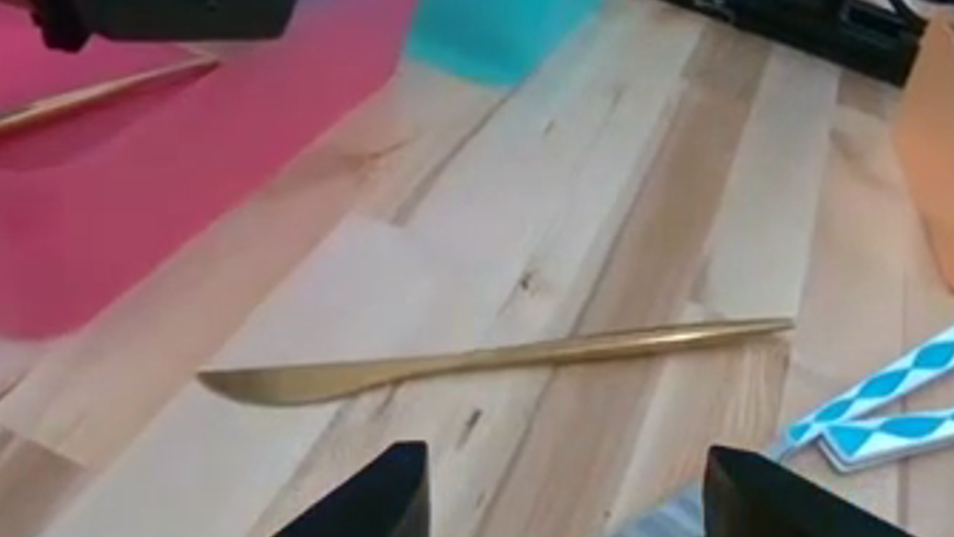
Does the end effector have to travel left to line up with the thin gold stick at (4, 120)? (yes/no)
yes

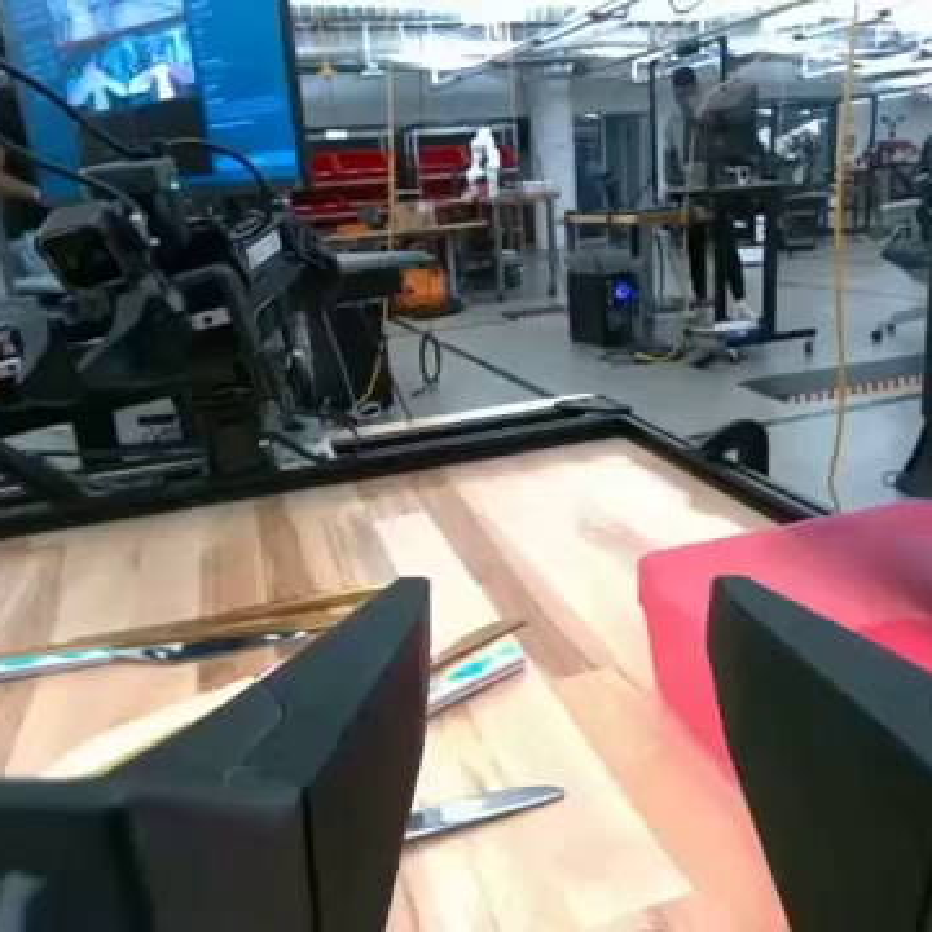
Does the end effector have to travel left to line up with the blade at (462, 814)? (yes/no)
yes

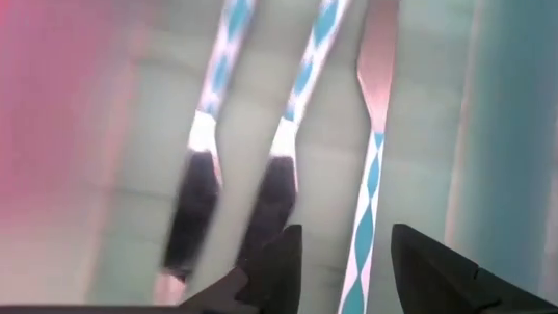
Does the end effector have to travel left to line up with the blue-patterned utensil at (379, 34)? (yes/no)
no

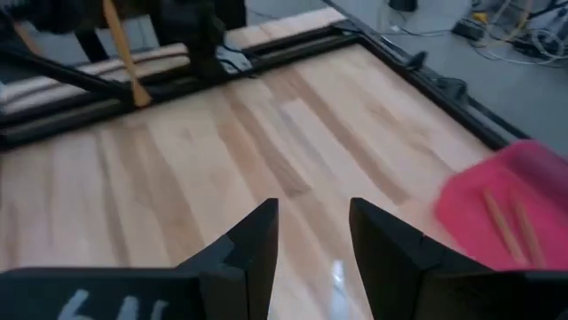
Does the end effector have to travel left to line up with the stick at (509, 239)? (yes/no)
no

